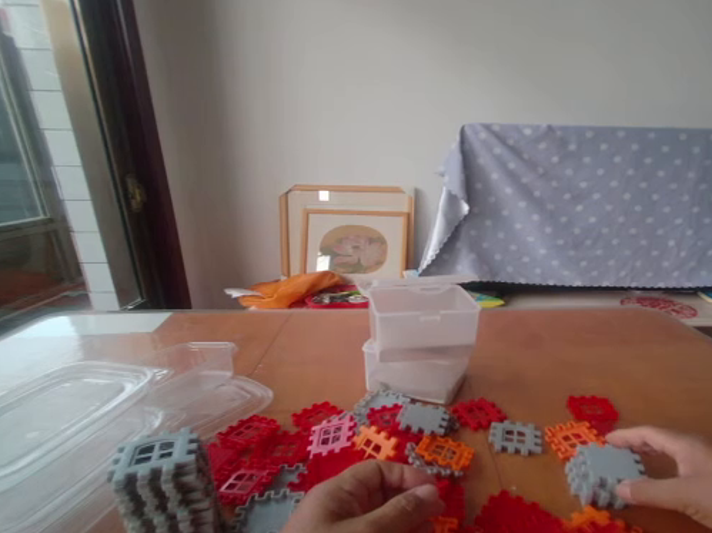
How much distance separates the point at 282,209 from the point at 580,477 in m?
1.57

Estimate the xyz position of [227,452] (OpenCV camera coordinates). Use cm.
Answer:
(-12.8, 25.6, 50.6)

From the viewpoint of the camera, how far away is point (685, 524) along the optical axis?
0.35 meters

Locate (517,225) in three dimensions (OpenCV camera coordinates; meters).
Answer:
(0.536, -0.179, 1.430)

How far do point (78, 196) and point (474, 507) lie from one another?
5.528ft

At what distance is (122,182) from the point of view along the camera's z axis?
58.19 inches

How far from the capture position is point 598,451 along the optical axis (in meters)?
0.40

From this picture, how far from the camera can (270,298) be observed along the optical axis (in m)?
1.57

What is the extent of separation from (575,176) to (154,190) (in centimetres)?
134.2

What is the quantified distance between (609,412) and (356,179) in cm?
140.0

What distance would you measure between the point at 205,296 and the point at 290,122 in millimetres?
982

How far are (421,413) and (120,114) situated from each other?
1384mm

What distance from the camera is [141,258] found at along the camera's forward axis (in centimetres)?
162.2

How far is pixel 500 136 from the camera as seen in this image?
1298 millimetres

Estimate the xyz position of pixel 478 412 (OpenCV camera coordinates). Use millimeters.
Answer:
(148, 232, 530)

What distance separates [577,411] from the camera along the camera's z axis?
0.52 m

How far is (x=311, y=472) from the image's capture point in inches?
17.65

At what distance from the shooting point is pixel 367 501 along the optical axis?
0.31 m
